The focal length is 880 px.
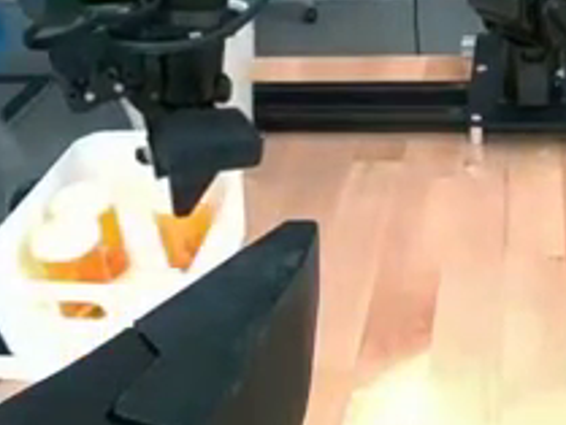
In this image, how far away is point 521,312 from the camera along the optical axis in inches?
23.78

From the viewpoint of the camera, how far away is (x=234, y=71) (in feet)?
2.29

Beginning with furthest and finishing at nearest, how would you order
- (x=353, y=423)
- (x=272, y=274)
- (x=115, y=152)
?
(x=115, y=152)
(x=353, y=423)
(x=272, y=274)

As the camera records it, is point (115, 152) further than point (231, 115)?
Yes

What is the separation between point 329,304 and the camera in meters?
0.64

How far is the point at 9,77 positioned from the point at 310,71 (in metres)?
2.45

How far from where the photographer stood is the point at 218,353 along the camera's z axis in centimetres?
7.4

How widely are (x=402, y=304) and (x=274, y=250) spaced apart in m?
0.54

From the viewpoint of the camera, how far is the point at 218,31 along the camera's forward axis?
558 millimetres

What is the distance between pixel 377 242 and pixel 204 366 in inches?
24.72

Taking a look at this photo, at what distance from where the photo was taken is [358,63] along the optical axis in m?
0.95

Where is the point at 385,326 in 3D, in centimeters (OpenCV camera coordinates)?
(7.3, 7.7, 61.2)

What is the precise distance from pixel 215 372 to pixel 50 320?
0.54 meters

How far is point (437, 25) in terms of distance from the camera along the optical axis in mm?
3023

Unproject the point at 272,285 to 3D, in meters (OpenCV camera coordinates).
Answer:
(-0.001, 0.007, 0.088)

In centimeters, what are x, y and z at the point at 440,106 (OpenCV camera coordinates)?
(15.4, -10.3, 83.6)

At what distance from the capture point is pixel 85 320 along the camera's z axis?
59.0cm

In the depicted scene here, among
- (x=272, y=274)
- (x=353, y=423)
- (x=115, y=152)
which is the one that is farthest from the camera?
(x=115, y=152)

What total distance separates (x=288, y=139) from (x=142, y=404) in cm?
79.3

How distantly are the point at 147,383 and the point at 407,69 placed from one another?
0.88 m

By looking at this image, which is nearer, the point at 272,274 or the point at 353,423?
the point at 272,274

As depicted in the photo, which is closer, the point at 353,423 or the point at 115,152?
the point at 353,423

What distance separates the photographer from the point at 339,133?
0.85 metres
